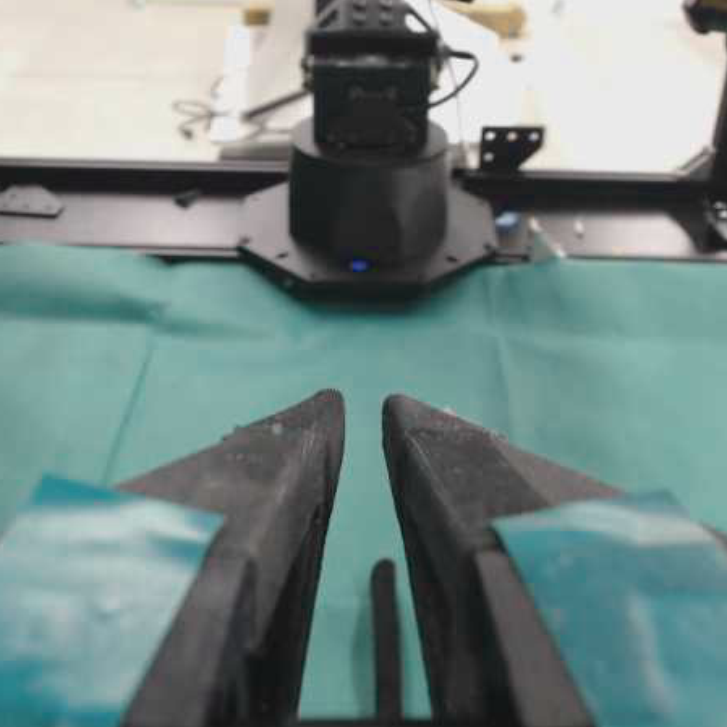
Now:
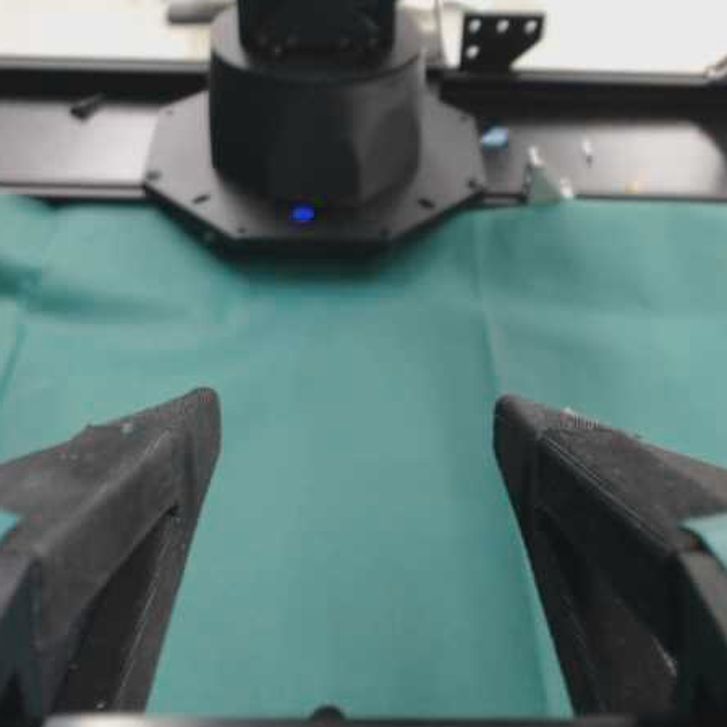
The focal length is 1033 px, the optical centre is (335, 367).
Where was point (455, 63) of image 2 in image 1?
[475, 166]
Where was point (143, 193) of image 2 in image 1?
[237, 253]
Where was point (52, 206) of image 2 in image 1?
[169, 262]
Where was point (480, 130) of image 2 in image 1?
[494, 212]
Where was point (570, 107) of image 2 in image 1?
[567, 198]
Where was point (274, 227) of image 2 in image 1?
[337, 275]
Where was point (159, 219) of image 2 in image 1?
[249, 272]
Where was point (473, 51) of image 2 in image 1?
[489, 156]
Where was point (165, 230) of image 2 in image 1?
[254, 279]
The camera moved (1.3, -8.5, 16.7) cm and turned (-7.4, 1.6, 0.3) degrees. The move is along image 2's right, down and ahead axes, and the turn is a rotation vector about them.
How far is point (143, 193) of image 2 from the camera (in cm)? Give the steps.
Same point in image 1: (237, 253)
Lens distortion: small
Without the rotation = (237, 253) rotated by (7.4, -1.6, -0.3) degrees = (204, 115)
Parallax in y = 115 - 193 = -78 px
Pixels from centre = 115 - 367 = -252 px
Depth = (focal length × move down - pixels from centre × move ahead) / parallax = (1033 × (-8.5) - (-252) × 16.7) / (-78) = (-8780.5 - (-4208.4)) / (-78) = -4572.1 / (-78) = 58.6 cm
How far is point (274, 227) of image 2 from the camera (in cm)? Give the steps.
Same point in image 1: (337, 275)
Lens distortion: small
Without the rotation = (337, 275) rotated by (7.4, -1.6, -0.3) degrees = (307, 138)
Parallax in y = 138 - 227 = -89 px
Pixels from centre = 138 - 367 = -229 px
Depth = (focal length × move down - pixels from centre × move ahead) / parallax = (1033 × (-8.5) - (-229) × 16.7) / (-89) = (-8780.5 - (-3824.3)) / (-89) = -4956.2 / (-89) = 55.7 cm
